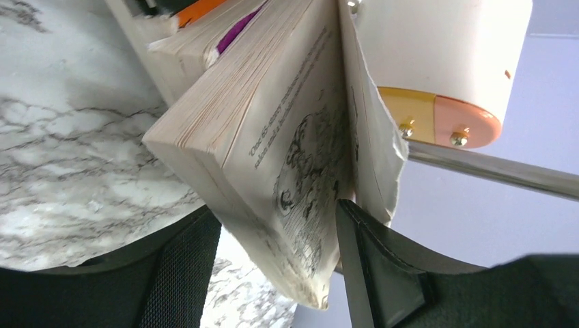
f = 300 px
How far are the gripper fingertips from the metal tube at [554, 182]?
About 0.29 metres.
